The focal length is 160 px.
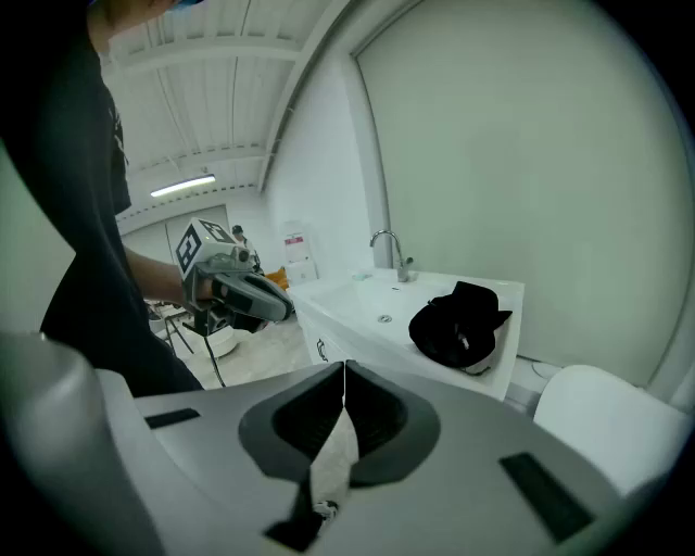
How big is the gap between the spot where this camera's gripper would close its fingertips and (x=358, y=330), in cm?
32.8

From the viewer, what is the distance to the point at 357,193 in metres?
0.975

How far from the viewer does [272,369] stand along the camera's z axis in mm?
1345

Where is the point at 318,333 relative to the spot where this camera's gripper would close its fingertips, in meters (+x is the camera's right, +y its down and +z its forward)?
(-0.128, 0.203, 0.638)

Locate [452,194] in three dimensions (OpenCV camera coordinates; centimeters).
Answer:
(50.1, -40.5, 65.6)

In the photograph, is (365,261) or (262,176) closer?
(365,261)

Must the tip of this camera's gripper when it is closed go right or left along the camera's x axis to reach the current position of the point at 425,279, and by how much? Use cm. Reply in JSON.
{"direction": "right", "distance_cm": 37.3}

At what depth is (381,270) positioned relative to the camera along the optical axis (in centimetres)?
97.0

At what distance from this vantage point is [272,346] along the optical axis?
5.588ft

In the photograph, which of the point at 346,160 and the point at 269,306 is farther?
the point at 346,160

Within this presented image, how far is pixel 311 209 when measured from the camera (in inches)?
63.68

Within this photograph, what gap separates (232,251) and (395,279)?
2.471 feet

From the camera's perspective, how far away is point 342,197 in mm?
1115

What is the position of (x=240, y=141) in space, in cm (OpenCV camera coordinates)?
(-172.2, -222.5, 189.6)

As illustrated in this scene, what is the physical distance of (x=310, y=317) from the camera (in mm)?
762

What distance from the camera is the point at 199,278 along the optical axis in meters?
0.163

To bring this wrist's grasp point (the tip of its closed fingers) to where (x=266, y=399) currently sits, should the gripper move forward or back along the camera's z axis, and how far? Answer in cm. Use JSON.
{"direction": "back", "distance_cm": 4.9}

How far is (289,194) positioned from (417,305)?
2.239 meters

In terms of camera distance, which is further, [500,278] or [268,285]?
[500,278]

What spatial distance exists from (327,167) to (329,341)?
127.6 centimetres

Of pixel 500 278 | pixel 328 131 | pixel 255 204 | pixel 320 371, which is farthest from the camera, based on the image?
pixel 255 204

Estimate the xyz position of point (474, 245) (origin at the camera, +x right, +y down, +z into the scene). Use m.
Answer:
(0.584, -0.155, 0.641)

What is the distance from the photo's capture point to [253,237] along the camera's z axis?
3847mm

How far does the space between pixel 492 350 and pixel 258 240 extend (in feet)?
15.223

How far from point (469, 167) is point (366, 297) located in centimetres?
83.5

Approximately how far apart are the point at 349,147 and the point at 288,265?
133.2cm

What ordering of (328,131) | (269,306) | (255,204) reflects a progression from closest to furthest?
(269,306) < (328,131) < (255,204)
